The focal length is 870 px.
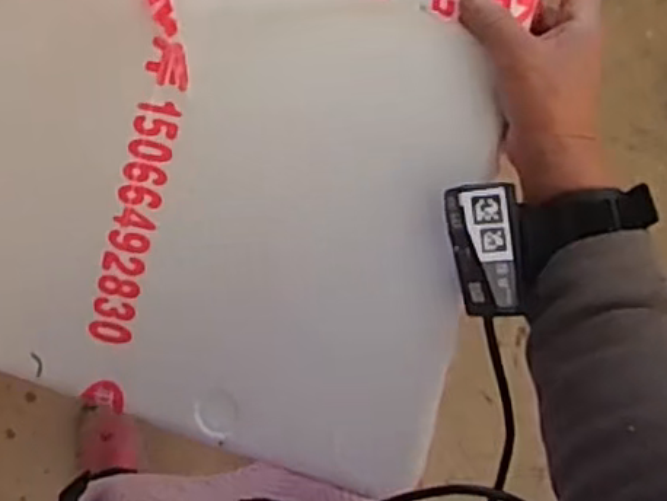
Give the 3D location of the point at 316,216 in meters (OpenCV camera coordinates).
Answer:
(-0.012, -0.022, 0.555)

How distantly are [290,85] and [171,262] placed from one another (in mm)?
139

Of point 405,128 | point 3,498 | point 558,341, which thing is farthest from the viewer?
point 3,498

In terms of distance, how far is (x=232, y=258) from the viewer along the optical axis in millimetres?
561

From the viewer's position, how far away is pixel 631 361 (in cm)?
43.4

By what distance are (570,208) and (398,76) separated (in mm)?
135

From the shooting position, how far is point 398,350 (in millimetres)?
543

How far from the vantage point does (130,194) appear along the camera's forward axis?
22.33 inches

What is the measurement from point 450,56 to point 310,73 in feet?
0.279

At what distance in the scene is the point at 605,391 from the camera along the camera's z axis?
0.434m

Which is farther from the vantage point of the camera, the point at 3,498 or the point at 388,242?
the point at 3,498

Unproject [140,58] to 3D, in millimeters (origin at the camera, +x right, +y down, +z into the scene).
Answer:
(-129, -129, 565)

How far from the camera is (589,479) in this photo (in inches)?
17.16

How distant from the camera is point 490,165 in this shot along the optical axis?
0.528 metres

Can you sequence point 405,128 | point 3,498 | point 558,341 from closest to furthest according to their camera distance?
point 558,341 → point 405,128 → point 3,498

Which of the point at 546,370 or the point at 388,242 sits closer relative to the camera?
the point at 546,370

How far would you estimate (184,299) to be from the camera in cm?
56.2

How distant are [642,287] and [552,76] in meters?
0.122

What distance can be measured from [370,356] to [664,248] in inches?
45.21

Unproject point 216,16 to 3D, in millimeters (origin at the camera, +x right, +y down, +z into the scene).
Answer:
(-76, -151, 549)

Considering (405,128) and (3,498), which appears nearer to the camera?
(405,128)

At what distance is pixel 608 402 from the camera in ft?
1.415

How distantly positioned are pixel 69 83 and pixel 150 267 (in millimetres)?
141
